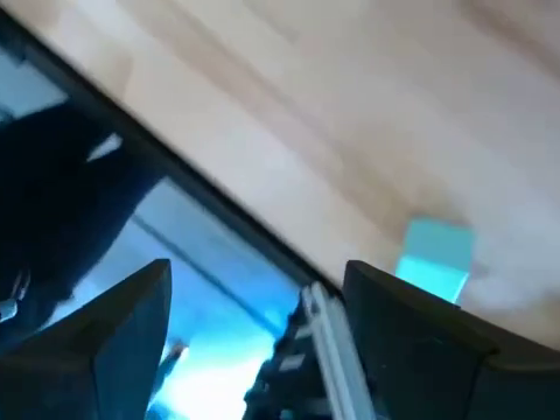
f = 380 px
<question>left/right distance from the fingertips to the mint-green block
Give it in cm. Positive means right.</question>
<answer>9.0</answer>
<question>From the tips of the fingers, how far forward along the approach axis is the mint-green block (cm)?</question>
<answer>6.5</answer>
